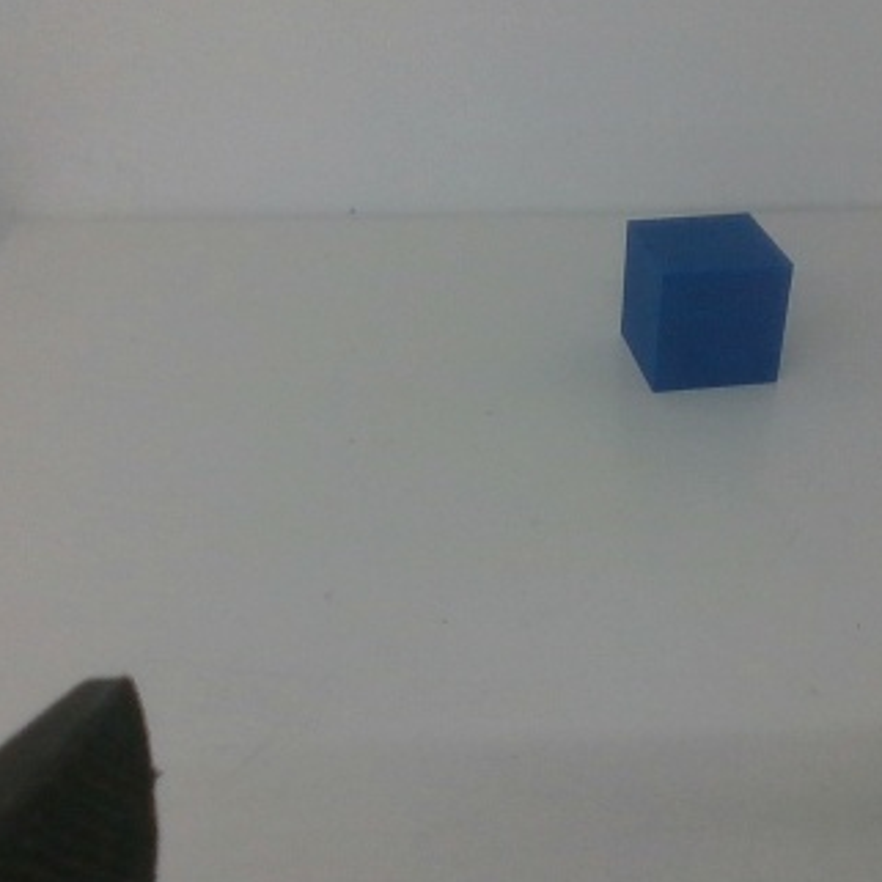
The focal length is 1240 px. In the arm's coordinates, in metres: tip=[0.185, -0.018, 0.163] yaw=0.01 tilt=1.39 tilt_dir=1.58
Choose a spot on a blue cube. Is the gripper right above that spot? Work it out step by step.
Blue cube: pixel (704, 300)
Going straight down, the gripper lands: below the image
Error right in the image ≈ 0.075 m
Error up in the image ≈ 0.335 m
Image right, in the arm's axes = (cos(yaw), sin(yaw)) = (cos(0.01), sin(0.01)) = (1.000, 0.010)
Image up, in the arm's axes = (-sin(yaw), cos(yaw)) = (-0.010, 1.000)
Move = error right * image right + error up * image up = 0.075 * (1.000, 0.010) + 0.335 * (-0.010, 1.000) = (0.072, 0.336) m
Target = tip + move = (0.185, -0.018) + (0.072, 0.336) = (0.257, 0.318) m
Length of the move = sqrt(0.072^2 + 0.336^2) = 0.344 m
Lined up (within 0.02 m)? 0.344 >= 0.02, so no
